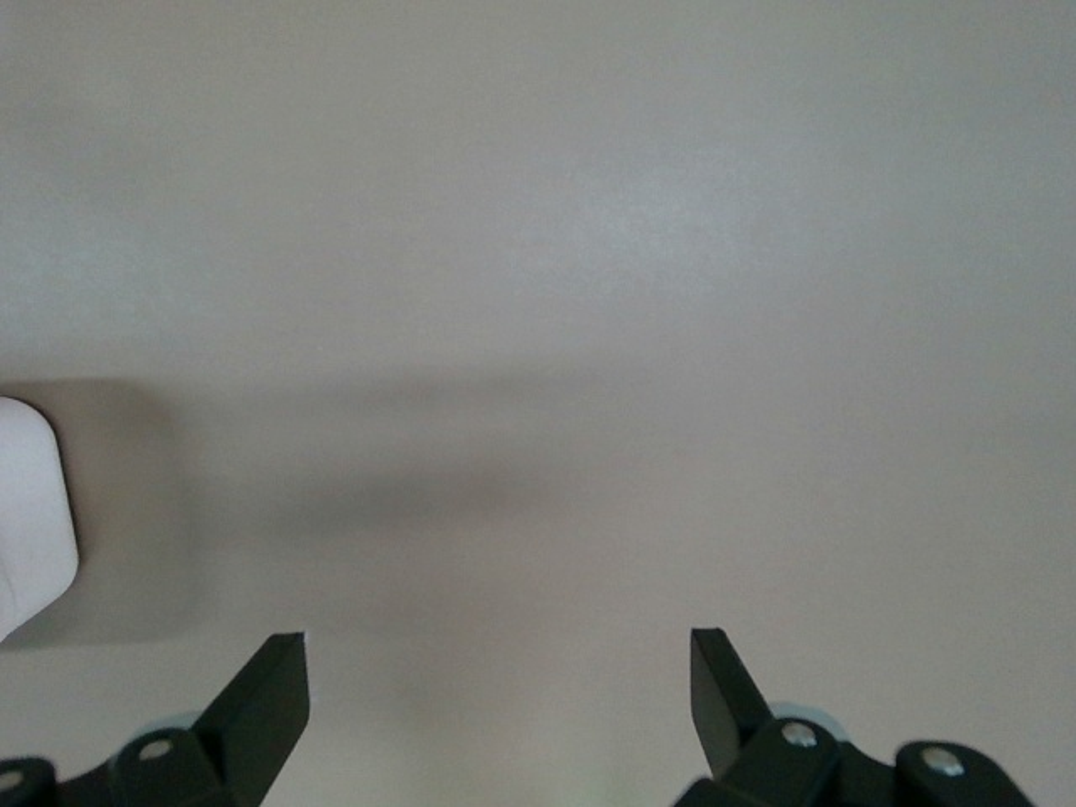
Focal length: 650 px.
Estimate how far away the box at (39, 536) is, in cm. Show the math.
True size ≈ 17.2 cm
Endpoints: (39, 412), (39, 612)
Size in pixels = 612 − 412 = 200 px
Distance from the camera = focal length × true size / size in pixels = 650 × 17.2 / 200 = 55.9 cm
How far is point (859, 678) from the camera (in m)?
0.615
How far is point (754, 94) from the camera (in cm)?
52.4
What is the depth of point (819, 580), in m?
0.598
